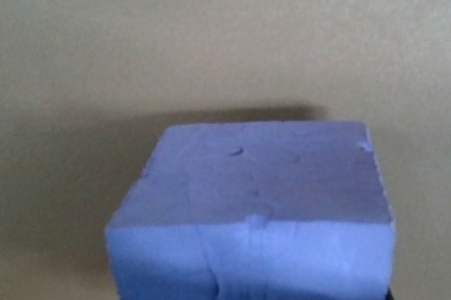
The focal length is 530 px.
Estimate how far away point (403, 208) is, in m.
0.190
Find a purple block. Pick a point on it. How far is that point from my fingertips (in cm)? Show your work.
Where the fingertips would meet: at (265, 299), depth ≈ 16.4 cm
Purple block: at (253, 233), depth ≈ 11.1 cm
Ahead = object depth − fingertip depth = 11.1 − 16.4 = -5.3 cm
Right of the fingertips ≈ 0.1 cm
Down from the fingertips ≈ -3.4 cm
Straight-line distance = √(ahead² + right² + down²) = √((-5.3)² + 0.1² + (-3.4)²) = 6.3 cm
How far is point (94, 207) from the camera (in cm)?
17.6
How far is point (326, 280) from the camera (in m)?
0.115
